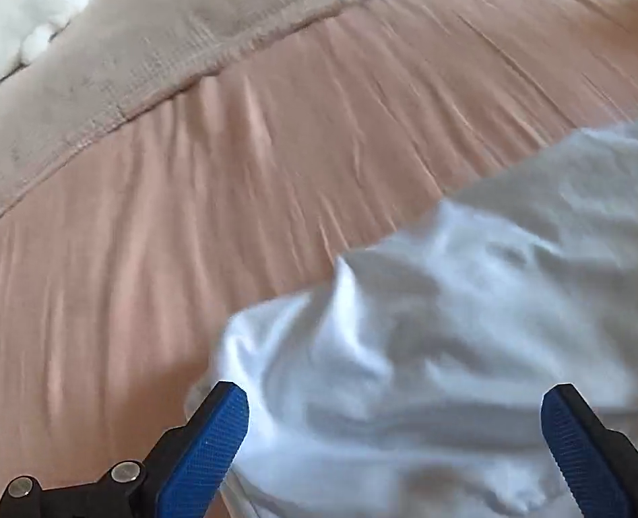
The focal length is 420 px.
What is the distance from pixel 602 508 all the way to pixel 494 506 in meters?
0.053

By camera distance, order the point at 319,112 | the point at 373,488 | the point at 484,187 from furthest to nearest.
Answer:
the point at 319,112, the point at 484,187, the point at 373,488

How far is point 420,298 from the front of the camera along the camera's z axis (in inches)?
5.37

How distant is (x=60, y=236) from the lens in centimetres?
25.6

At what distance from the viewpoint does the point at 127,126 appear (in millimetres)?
299

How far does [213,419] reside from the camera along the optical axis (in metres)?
0.091

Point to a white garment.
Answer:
(533, 297)

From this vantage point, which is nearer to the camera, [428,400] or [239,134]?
[428,400]

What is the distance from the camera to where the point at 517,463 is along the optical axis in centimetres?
10.6

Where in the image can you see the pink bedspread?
(277, 149)

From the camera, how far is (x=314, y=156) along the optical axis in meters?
0.214

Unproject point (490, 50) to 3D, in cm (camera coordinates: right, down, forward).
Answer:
(10.1, -13.2, 22.0)

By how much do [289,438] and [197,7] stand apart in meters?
0.318

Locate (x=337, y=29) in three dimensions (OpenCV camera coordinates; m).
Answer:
(0.007, -0.170, 0.276)

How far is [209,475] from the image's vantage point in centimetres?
8.4

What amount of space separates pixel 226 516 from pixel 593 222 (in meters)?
0.184

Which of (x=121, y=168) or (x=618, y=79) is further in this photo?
(x=121, y=168)

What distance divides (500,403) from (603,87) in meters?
0.191

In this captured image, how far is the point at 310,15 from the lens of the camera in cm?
28.2
